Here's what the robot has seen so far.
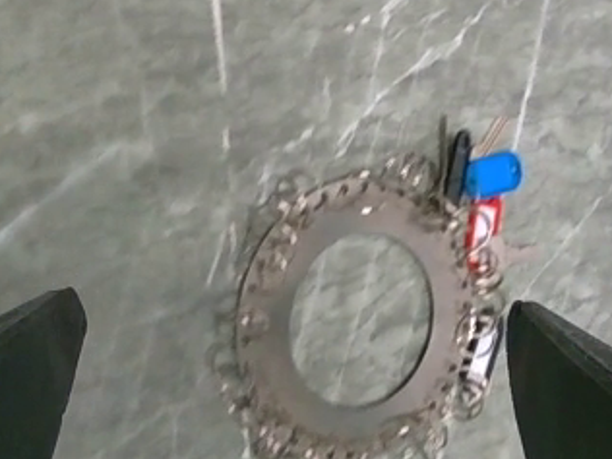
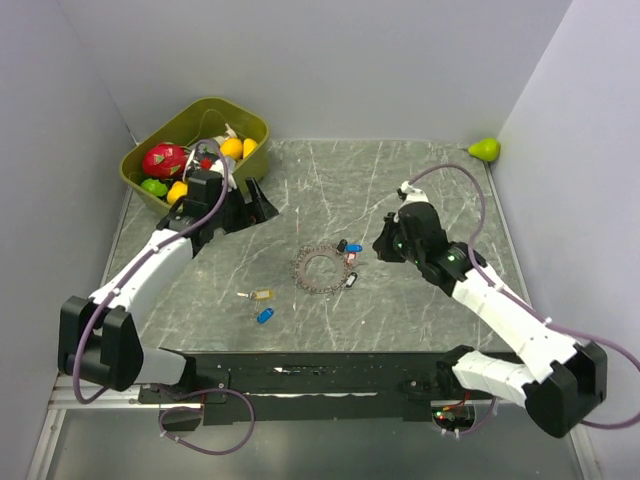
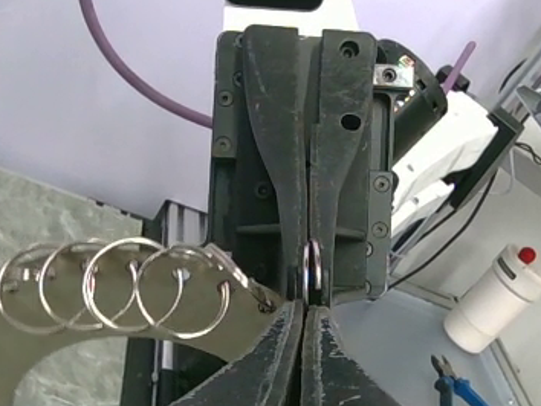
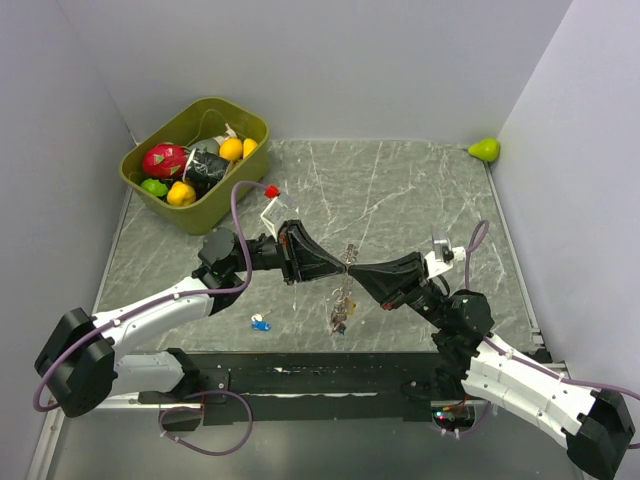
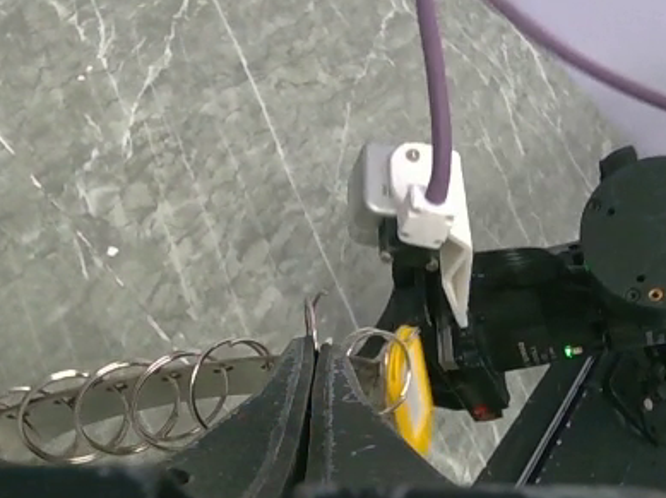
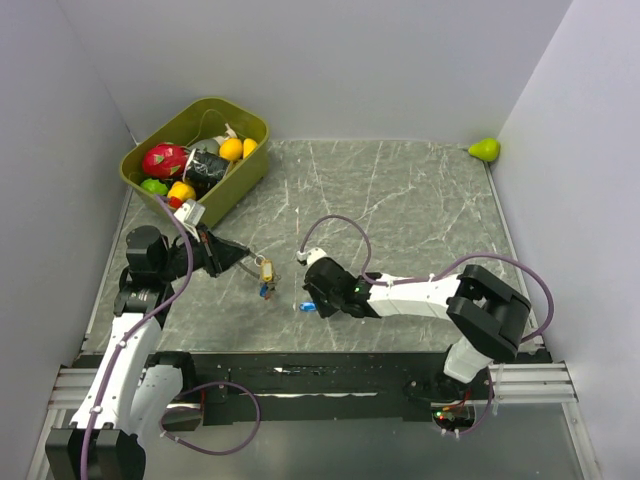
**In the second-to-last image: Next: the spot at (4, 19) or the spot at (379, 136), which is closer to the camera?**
spot at (4, 19)

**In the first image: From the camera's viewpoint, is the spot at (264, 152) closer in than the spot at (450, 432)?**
Yes

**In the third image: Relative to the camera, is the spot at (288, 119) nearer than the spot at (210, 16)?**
Yes

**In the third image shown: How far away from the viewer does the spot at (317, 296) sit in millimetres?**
152

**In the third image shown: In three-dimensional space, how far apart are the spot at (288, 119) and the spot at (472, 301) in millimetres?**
719

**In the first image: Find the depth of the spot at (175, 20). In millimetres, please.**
311

